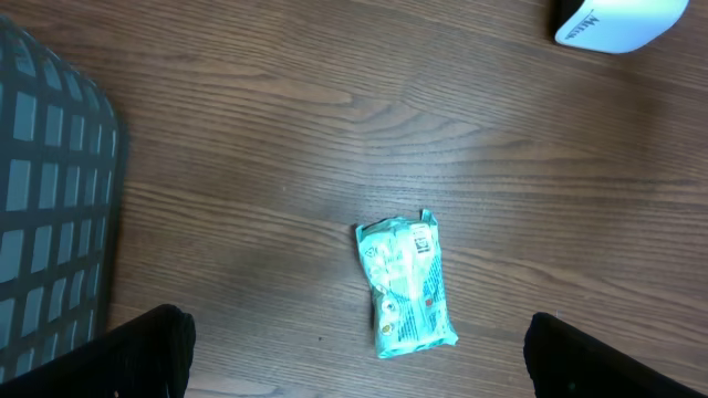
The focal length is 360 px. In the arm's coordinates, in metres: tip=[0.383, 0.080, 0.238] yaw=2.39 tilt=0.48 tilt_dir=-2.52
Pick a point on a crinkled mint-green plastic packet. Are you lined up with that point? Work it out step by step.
Crinkled mint-green plastic packet: pixel (396, 242)
Where the gripper would land: (327, 239)
Error right in the image ≈ 0.062 m
Error up in the image ≈ -0.001 m
Image right, in the arm's axes = (cos(yaw), sin(yaw)) = (cos(2.39), sin(2.39)) = (-0.731, 0.683)
Image up, in the arm's axes = (-sin(yaw), cos(yaw)) = (-0.683, -0.731)
Move = error right × image right + error up × image up = 0.062 × (-0.731, 0.683) + (-0.001) × (-0.683, -0.731) = (-0.045, 0.043) m
New position = tip + move = (0.383, 0.080) + (-0.045, 0.043) = (0.338, 0.123) m
Length of the move = √((-0.045)² + 0.043²) = 0.062 m
Lined up (within 0.02 m)? 0.062 ≥ 0.02, so no
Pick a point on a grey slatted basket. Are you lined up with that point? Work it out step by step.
Grey slatted basket: pixel (62, 133)
Where the gripper would land: (327, 239)
Error right in the image ≈ -0.162 m
Error up in the image ≈ 0.074 m
Image right, in the arm's axes = (cos(yaw), sin(yaw)) = (cos(2.39), sin(2.39)) = (-0.731, 0.683)
Image up, in the arm's axes = (-sin(yaw), cos(yaw)) = (-0.683, -0.731)
Move = error right × image right + error up × image up = -0.162 × (-0.731, 0.683) + 0.074 × (-0.683, -0.731) = (0.068, -0.165) m
New position = tip + move = (0.383, 0.080) + (0.068, -0.165) = (0.451, -0.085) m
Length of the move = √(0.068² + (-0.165)²) = 0.178 m
Lined up (within 0.02 m)? 0.178 ≥ 0.02, so no
